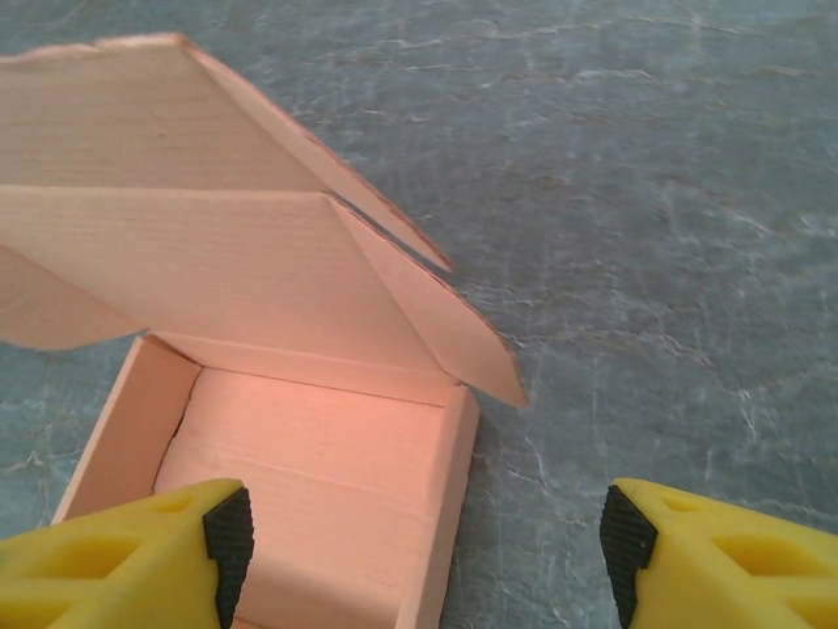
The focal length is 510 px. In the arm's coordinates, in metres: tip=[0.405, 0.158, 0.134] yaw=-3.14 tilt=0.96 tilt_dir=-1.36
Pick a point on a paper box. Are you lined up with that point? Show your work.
Paper box: pixel (301, 366)
Going straight down, the gripper lands at: (510, 538)
Error right in the picture ~ -0.078 m
Error up in the picture ~ 0.065 m
Picture right, in the arm's axes = (cos(yaw), sin(yaw)) = (cos(-3.14), sin(-3.14)) = (-1.000, -0.002)
Picture up, in the arm's axes = (-sin(yaw), cos(yaw)) = (0.002, -1.000)
Move = error right * picture right + error up * picture up = -0.078 * (-1.000, -0.002) + 0.065 * (0.002, -1.000) = (0.078, -0.065) m
Goal = tip + move = (0.405, 0.158) + (0.078, -0.065) = (0.483, 0.093) m
Length of the move = sqrt(0.078**2 + (-0.065)**2) = 0.102 m
Lined up (within 0.02 m)? 0.102 >= 0.02, so no
